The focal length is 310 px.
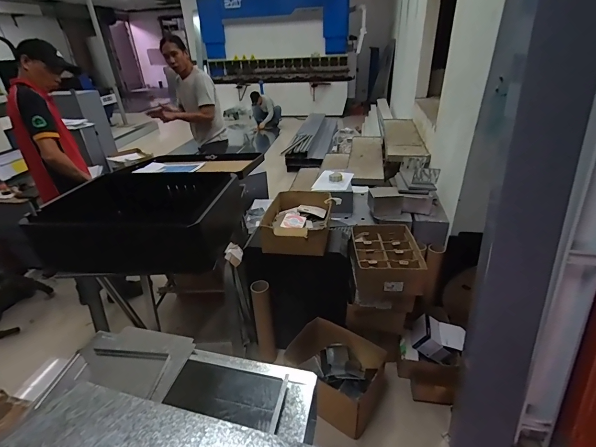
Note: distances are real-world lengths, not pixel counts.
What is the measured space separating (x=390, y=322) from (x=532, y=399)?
635mm

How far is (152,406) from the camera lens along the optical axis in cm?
64.2

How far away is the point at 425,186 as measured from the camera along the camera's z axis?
1.775 meters

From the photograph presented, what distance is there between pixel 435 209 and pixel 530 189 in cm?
59.8

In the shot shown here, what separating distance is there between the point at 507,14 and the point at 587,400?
1558 millimetres

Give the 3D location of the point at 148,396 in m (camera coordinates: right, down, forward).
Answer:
(-0.322, 0.371, 0.675)

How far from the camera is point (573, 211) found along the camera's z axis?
1.115 m

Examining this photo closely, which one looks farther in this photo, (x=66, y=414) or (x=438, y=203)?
(x=438, y=203)

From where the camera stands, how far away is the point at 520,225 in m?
1.305

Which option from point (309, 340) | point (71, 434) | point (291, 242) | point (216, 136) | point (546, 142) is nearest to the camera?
point (71, 434)

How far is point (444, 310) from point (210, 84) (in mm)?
2295

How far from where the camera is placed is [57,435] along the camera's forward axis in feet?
1.934

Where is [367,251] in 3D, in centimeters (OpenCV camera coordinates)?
(34.5, 14.0, 156.7)

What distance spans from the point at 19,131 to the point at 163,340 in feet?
4.953

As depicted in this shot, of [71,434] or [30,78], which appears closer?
[71,434]

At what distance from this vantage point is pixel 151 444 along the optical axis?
58.4 cm

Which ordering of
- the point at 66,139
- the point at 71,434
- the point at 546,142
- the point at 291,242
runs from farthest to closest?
the point at 66,139 > the point at 291,242 > the point at 546,142 > the point at 71,434

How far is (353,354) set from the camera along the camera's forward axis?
1.562m

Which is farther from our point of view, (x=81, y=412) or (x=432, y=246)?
(x=432, y=246)

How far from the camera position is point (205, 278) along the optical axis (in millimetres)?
1960

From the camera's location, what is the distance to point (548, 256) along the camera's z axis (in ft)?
4.291

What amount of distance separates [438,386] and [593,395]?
0.579 meters

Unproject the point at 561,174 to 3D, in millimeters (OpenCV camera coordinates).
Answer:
(894, -166, 1070)
